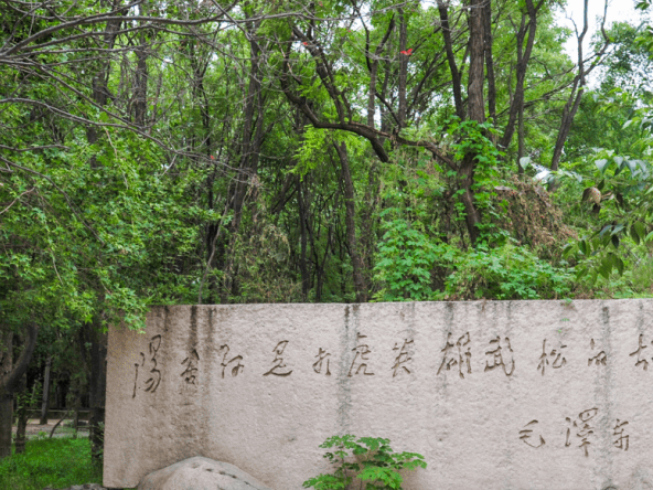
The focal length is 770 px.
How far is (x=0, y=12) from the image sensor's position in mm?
6353

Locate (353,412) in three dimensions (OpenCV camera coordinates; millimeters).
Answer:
(238, 1418, 6606)

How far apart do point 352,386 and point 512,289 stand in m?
1.70

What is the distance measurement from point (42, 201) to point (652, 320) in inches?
188

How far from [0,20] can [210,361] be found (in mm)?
3232

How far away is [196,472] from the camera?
246 inches

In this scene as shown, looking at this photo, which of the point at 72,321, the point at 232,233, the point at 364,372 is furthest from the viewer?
the point at 232,233

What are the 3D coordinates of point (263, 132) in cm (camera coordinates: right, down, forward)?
(-102, -183, 1273)

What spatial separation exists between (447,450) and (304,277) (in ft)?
29.5

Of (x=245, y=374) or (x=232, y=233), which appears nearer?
(x=245, y=374)

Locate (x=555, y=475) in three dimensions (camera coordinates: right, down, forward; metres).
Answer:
(1.89, 1.90, 6.27)

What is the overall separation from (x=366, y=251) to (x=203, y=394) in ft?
24.6

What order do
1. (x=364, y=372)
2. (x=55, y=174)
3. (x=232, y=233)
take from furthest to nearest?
1. (x=232, y=233)
2. (x=364, y=372)
3. (x=55, y=174)

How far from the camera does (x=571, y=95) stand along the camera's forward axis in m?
12.1

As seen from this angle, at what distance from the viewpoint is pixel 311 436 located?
6.61m

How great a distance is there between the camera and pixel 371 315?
22.0ft

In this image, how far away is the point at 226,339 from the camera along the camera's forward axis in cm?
693

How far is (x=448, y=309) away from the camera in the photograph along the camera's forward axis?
6.61m

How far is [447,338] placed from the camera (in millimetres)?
6577

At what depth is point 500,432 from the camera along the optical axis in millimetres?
6368

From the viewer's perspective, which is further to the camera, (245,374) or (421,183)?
(421,183)

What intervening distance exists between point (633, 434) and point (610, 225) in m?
4.14

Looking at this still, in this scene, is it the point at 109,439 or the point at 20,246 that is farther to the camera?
the point at 109,439
